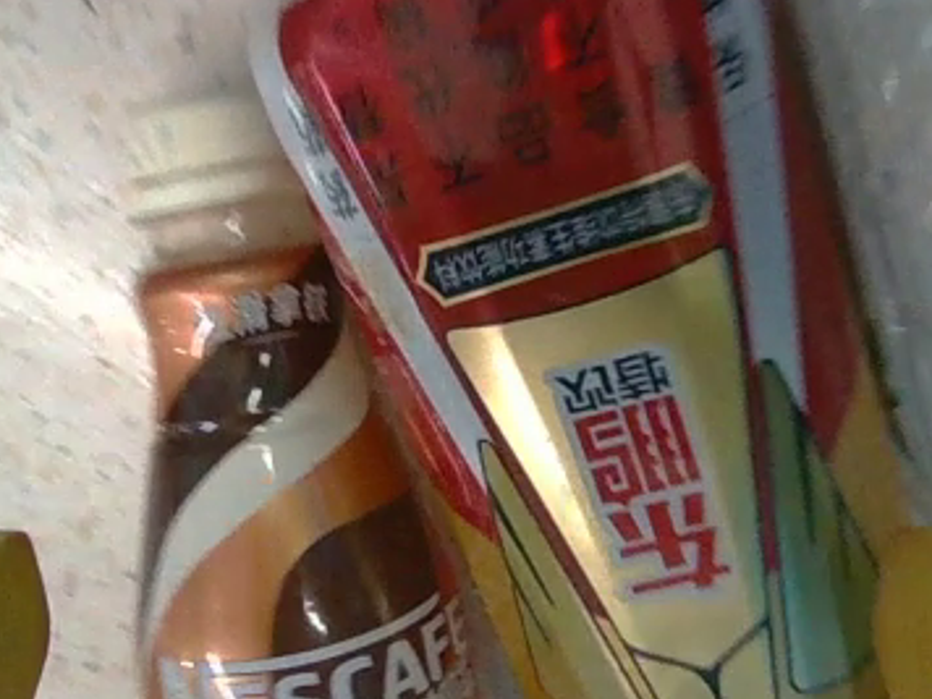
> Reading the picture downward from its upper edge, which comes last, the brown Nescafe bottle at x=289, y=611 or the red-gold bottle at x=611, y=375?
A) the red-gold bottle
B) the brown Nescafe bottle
B) the brown Nescafe bottle
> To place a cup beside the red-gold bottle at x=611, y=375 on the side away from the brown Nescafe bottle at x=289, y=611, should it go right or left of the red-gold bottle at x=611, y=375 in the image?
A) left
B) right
B) right
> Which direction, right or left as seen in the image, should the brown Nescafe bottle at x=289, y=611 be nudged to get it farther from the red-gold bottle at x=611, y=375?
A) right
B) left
B) left
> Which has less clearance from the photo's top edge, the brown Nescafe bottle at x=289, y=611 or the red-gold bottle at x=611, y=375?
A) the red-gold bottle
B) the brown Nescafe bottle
A) the red-gold bottle
